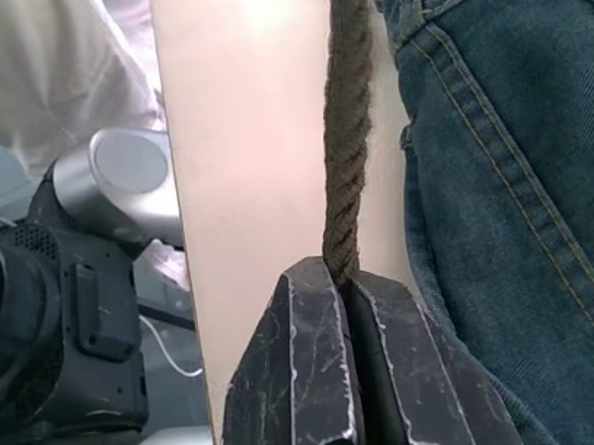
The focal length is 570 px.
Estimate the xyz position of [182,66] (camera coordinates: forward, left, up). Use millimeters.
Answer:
(280, 56, 77)

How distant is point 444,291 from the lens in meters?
0.184

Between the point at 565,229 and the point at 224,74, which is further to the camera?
the point at 224,74

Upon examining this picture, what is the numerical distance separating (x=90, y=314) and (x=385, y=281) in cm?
29.9

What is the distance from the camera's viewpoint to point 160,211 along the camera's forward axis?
1.395ft

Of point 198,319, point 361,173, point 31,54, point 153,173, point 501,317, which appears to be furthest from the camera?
point 31,54

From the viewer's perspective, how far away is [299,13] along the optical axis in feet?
0.889

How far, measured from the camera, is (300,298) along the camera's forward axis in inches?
3.00

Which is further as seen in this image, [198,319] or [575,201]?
[198,319]

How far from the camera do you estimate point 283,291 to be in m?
0.079

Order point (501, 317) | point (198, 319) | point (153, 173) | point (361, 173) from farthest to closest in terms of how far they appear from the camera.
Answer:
point (153, 173) > point (198, 319) > point (501, 317) > point (361, 173)

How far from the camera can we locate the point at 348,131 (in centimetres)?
8.4

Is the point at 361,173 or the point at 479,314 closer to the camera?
the point at 361,173

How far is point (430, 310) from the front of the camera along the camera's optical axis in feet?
0.604

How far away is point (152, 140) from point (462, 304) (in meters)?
0.326

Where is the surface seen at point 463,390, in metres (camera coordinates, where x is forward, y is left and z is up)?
(0.065, -0.019, -0.019)

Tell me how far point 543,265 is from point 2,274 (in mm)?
263

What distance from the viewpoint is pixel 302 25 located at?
0.268 metres

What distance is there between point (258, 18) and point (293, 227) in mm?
116

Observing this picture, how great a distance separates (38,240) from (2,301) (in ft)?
0.241

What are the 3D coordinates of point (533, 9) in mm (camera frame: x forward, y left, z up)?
(197, -83, 75)

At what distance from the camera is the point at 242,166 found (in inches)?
9.65

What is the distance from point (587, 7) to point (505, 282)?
0.324ft
